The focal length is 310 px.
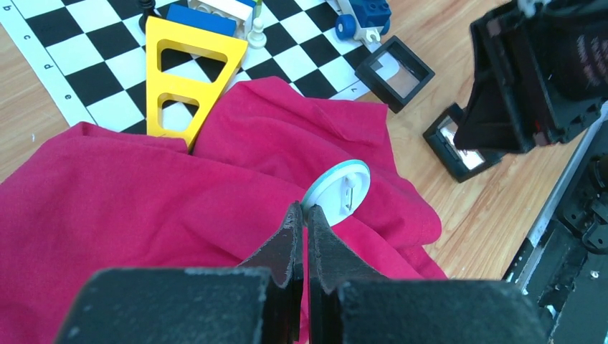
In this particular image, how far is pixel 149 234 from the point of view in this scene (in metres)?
0.234

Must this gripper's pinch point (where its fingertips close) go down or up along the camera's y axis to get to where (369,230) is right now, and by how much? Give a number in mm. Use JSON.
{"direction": "down", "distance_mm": 30}

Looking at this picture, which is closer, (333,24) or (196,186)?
(196,186)

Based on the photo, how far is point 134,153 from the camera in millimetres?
230

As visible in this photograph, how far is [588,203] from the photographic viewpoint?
36.8cm

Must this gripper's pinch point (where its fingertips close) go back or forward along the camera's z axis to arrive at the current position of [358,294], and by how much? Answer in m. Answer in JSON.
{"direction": "back", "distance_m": 0.116}

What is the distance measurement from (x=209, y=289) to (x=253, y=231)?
0.670 feet

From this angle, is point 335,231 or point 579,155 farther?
point 579,155

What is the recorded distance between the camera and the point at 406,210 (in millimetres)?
271

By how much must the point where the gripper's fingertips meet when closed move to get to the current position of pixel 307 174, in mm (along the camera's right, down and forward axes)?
(-1, -18, 140)

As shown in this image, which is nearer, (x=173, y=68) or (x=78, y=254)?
(x=78, y=254)

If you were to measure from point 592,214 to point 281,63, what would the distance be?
0.405m

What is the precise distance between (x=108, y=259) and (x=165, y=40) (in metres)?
0.201

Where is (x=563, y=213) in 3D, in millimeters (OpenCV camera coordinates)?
(297, 45, 358)

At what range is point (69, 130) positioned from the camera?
22.0 cm

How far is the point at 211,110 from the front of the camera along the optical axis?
288 mm

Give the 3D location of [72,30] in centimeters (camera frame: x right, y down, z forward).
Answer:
(-23.3, -14.2, 30.1)

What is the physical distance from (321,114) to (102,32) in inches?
9.23

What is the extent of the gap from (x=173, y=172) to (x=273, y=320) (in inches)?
9.01

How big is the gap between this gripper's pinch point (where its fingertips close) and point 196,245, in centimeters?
12.4

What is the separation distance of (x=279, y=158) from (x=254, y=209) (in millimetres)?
59

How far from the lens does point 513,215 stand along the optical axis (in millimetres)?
350

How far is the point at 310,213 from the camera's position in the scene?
0.131m

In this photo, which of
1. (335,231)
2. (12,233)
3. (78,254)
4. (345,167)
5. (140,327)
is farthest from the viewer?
(335,231)

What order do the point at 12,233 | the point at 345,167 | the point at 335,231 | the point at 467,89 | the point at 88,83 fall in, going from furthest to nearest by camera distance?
1. the point at 467,89
2. the point at 88,83
3. the point at 335,231
4. the point at 12,233
5. the point at 345,167

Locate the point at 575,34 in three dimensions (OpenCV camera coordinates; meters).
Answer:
(0.149, -0.079, 0.172)

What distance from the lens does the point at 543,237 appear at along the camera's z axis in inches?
13.80
